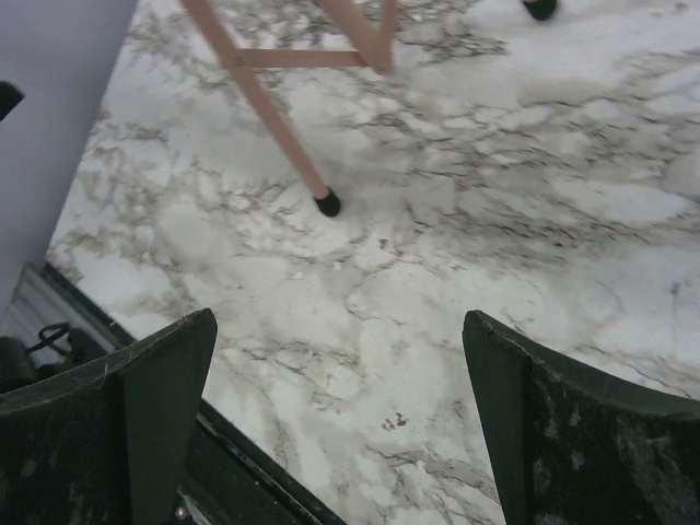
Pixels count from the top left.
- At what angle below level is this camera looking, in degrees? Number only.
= 58
